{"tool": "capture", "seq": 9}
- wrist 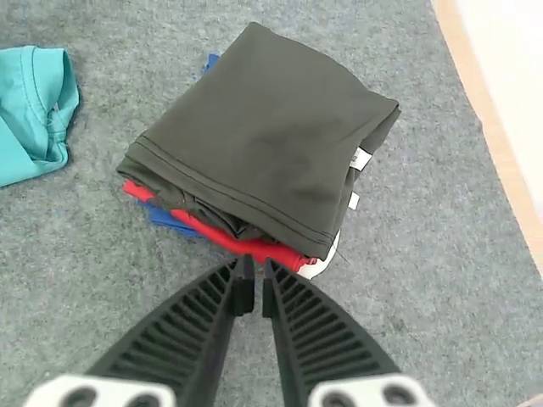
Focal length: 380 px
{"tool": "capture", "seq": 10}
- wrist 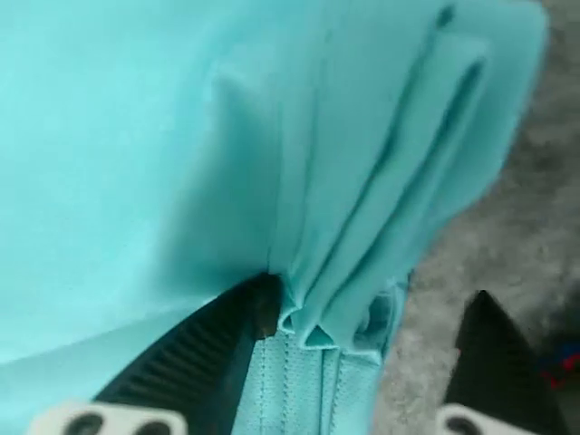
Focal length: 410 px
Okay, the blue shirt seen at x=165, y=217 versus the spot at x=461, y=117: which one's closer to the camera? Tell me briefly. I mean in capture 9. The blue shirt seen at x=165, y=217, by the look of it.
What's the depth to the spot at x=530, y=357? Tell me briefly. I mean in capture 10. Roughly 0.088 meters from the viewpoint.
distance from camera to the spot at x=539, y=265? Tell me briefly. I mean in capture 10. I'd estimate 0.125 meters.
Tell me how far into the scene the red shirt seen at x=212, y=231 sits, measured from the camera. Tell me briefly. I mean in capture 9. Maybe 0.283 meters.
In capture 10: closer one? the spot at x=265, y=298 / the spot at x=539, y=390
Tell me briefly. I'd say the spot at x=539, y=390.
